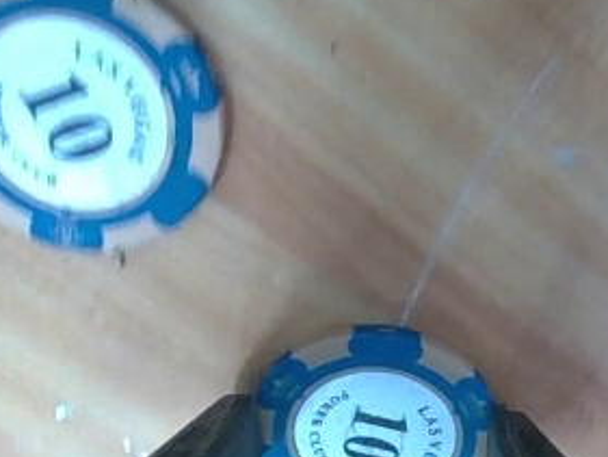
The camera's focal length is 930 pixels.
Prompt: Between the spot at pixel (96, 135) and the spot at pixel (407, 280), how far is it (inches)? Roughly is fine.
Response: 2 in

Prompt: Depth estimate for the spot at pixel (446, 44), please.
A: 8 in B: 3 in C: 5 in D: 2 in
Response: C

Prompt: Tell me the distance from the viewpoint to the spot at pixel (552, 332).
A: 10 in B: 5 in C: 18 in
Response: B

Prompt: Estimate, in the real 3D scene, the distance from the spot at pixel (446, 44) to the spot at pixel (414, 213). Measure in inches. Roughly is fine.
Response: 1 in

